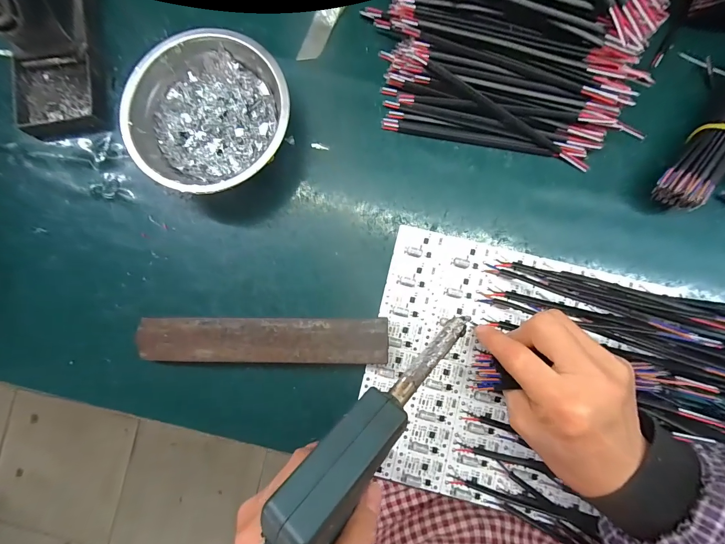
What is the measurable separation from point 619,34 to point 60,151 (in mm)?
453

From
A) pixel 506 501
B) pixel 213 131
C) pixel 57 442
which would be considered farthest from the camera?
pixel 57 442

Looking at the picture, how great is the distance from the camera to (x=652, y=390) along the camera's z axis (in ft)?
0.799

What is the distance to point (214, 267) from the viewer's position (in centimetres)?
28.3

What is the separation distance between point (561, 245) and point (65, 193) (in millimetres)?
436

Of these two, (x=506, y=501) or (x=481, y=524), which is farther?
(x=481, y=524)

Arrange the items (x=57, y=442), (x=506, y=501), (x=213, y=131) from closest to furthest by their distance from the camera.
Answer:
1. (x=506, y=501)
2. (x=213, y=131)
3. (x=57, y=442)

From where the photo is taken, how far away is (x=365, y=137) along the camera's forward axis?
0.947ft

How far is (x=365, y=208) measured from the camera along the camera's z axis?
281mm

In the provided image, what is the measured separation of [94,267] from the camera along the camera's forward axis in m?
0.288

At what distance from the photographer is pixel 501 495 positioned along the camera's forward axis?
25.3cm

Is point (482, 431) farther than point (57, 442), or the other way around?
point (57, 442)

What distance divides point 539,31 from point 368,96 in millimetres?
138

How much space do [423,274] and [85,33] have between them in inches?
14.20

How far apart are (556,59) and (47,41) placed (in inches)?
16.38

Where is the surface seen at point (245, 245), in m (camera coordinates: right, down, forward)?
(-0.100, -0.022, 0.283)

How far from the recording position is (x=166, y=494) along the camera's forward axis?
1089 millimetres

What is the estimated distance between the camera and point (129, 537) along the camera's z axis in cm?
102.8

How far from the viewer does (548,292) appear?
0.268 metres

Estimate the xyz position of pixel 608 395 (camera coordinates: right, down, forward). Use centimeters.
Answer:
(14.1, 7.1, 18.5)

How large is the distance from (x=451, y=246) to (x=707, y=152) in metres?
0.198

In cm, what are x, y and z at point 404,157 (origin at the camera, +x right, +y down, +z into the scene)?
(3.7, -10.0, 28.5)

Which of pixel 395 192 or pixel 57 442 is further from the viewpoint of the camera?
pixel 57 442
